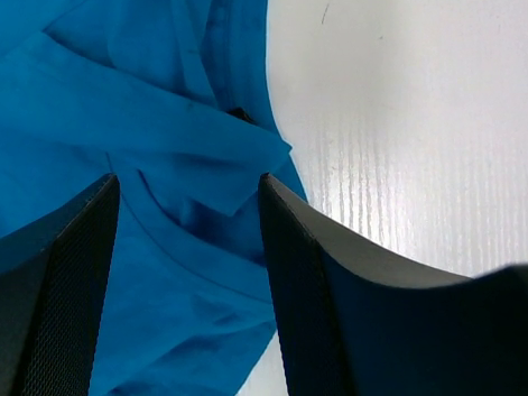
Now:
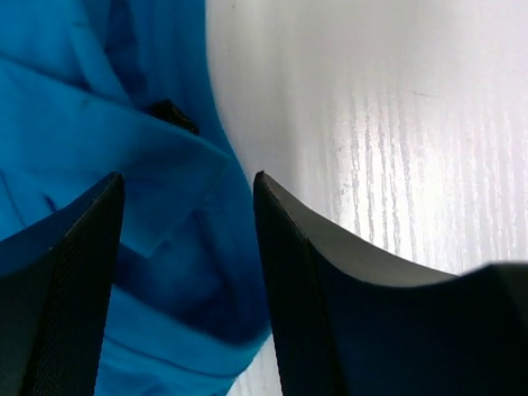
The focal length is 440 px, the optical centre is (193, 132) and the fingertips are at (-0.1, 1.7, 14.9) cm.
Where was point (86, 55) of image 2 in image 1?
[192, 73]
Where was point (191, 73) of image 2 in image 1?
[255, 89]
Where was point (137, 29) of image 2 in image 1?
[215, 57]
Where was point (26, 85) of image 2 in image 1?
[144, 93]
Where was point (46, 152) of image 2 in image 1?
[155, 137]
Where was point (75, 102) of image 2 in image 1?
[182, 105]
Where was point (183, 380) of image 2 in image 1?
[253, 308]
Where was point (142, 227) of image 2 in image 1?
[224, 196]
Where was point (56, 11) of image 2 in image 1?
[167, 42]
